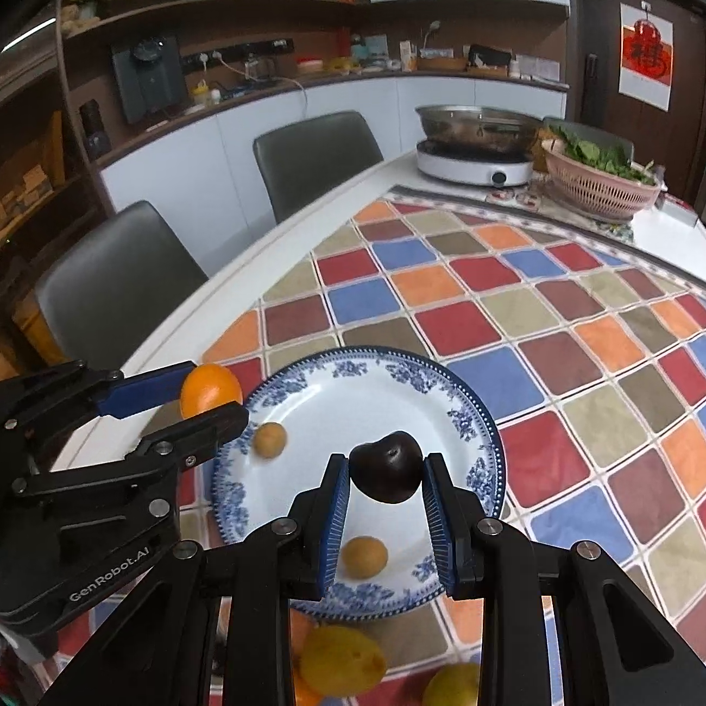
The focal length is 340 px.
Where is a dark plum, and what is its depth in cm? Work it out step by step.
Position in the image: (388, 474)
Edges: (354, 483), (423, 457)
Apparent span = √((423 - 354)² + (483 - 457)²) = 74 px
Physical span ≈ 2.7 cm
Depth = focal length × physical span / apparent span = 340 × 2.7 / 74 = 12.4 cm
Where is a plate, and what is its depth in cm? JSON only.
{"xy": [370, 391], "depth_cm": 27.7}
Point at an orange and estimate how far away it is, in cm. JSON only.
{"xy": [211, 389], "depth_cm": 14.1}
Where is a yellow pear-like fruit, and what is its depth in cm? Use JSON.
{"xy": [341, 660], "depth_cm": 12.4}
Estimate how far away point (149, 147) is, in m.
0.55
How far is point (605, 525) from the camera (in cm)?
19.1
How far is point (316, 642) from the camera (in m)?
0.14
